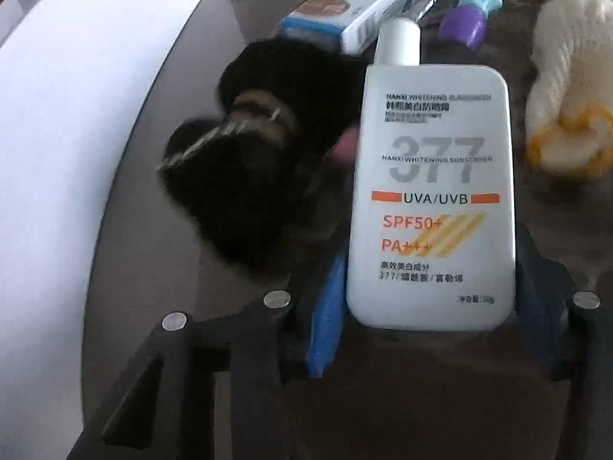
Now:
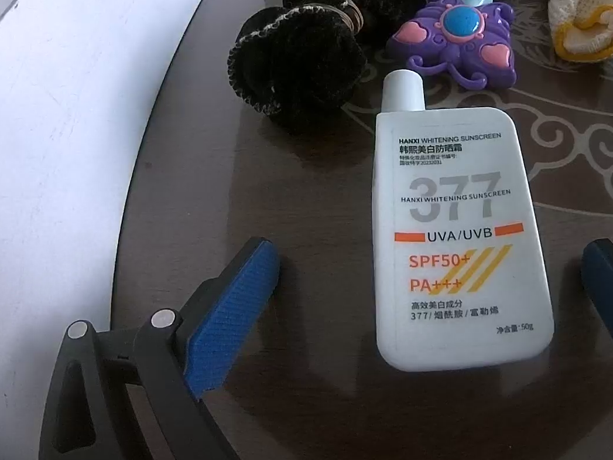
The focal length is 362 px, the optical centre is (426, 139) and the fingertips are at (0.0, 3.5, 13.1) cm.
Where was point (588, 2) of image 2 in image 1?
[577, 95]
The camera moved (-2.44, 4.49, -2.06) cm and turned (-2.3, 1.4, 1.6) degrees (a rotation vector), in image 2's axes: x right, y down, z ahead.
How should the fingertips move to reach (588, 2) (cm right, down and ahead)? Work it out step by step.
Same point in image 1: (577, 95)
Lens distortion: too large to triangulate
Estimated depth ~ 15.8 cm
Right of the camera ~ 8.1 cm
Down from the camera ~ -6.8 cm
From the fingertips = (right, down, depth) - fingertips = (8.1, -6.8, 15.8) - (0.0, 3.5, 13.1) = (8.1, -10.3, 2.7) cm
Is that point where the fingertips would close? no
